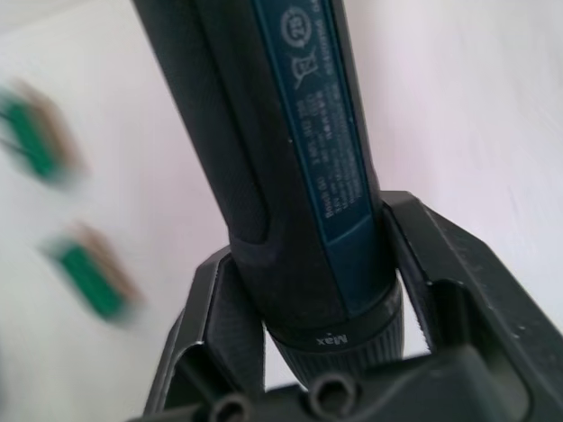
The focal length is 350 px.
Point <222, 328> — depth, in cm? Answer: 6.7
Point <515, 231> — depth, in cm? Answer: 13.6
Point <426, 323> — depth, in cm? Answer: 6.1
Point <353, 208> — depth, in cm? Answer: 6.6
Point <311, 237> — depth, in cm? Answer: 6.4
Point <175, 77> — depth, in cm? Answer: 5.7
